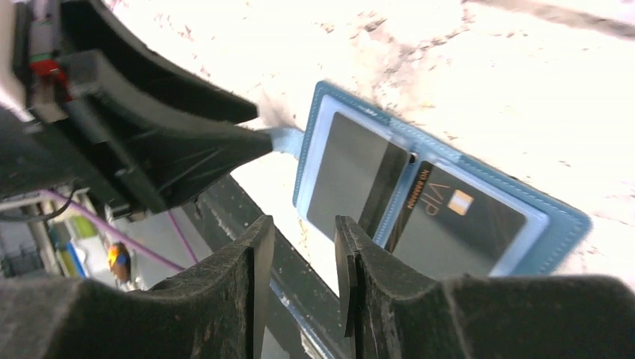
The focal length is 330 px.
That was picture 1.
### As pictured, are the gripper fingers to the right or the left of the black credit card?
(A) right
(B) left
B

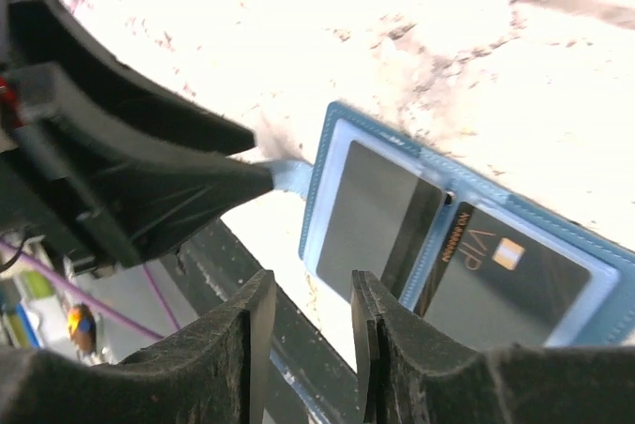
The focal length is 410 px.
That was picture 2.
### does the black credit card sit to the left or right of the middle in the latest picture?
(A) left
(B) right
B

